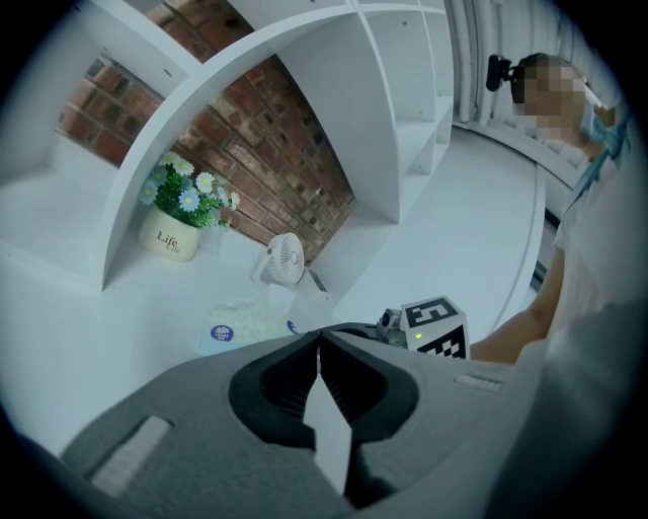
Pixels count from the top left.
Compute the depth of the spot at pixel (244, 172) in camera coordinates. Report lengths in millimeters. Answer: 397 millimeters.
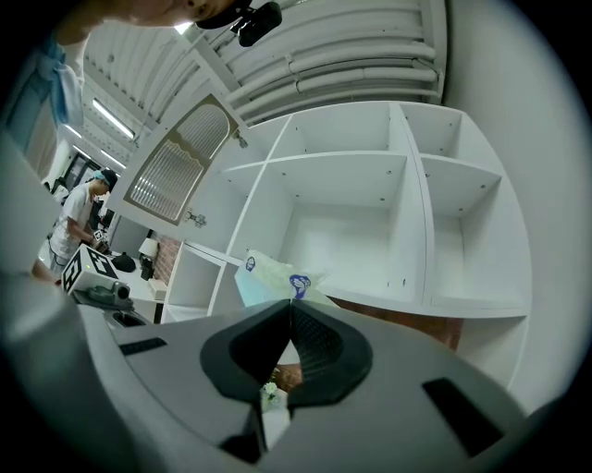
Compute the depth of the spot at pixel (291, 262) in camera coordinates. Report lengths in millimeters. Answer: 530 millimeters.
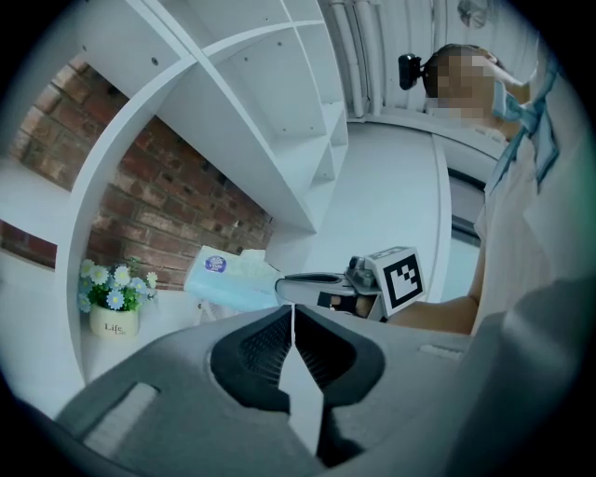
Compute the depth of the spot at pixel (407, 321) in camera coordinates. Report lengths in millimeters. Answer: 143 millimeters.
